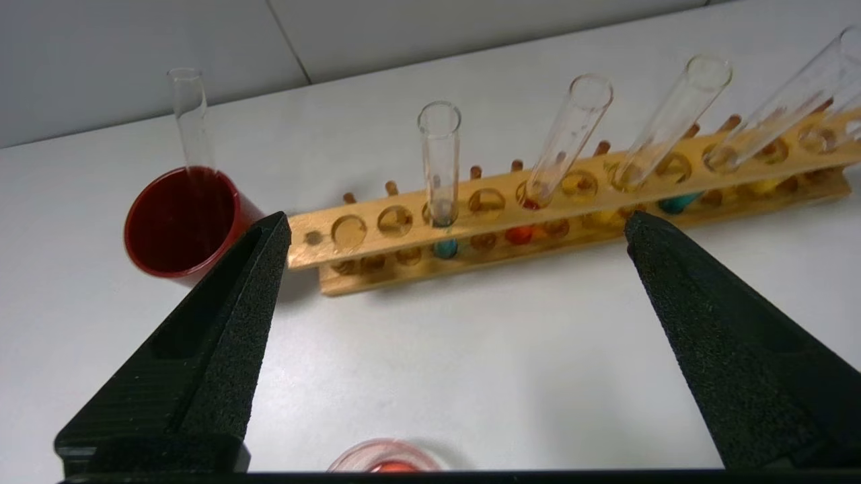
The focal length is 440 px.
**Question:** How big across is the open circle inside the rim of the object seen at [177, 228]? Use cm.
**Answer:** 7

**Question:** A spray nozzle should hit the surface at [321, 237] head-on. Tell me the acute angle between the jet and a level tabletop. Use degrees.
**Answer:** 86

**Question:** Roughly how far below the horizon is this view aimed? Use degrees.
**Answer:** 68

